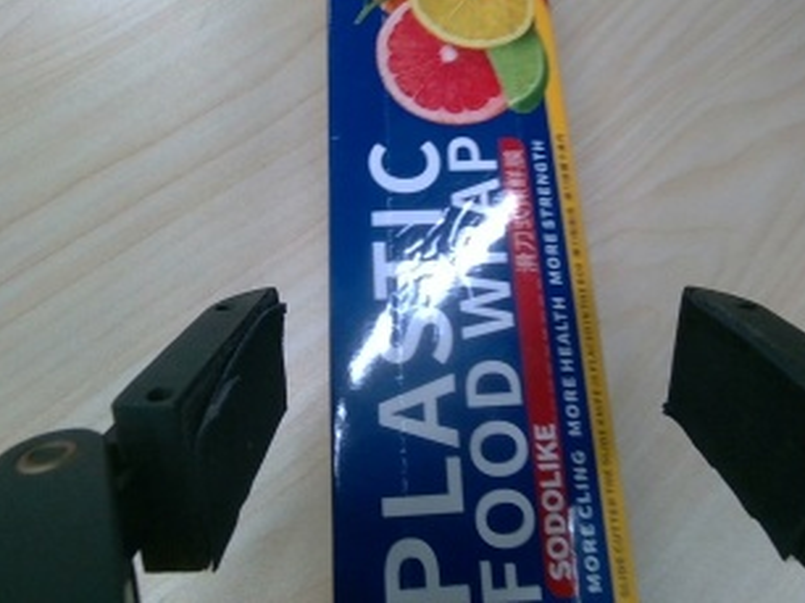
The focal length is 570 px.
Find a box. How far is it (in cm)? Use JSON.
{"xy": [480, 501], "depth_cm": 9.5}
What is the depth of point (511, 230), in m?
0.11
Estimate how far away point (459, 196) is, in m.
0.11
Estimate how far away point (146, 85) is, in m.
0.17
